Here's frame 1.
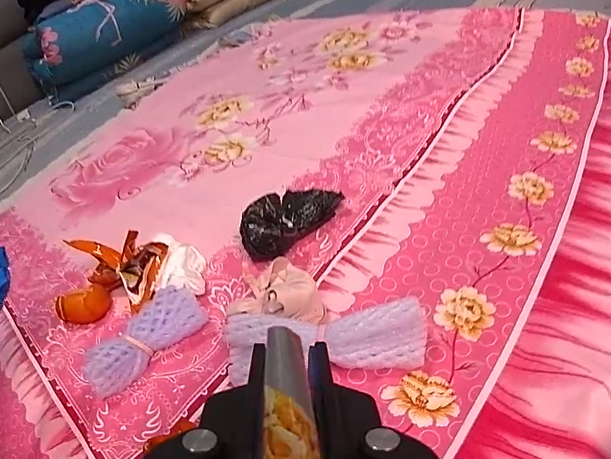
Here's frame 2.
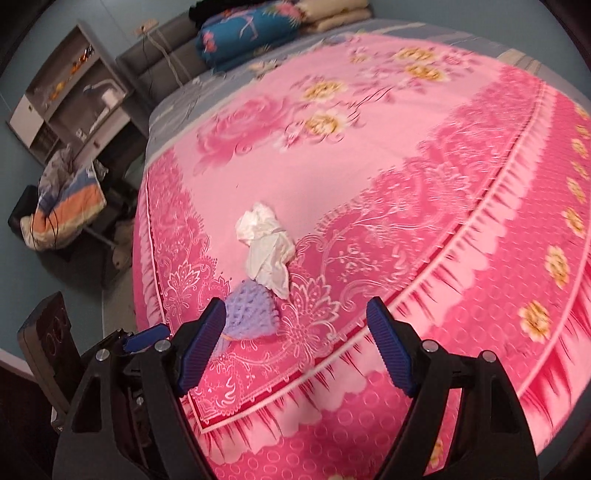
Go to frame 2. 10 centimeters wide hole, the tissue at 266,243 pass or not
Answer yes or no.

yes

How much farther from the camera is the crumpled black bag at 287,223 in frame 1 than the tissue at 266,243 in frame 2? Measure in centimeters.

17.3

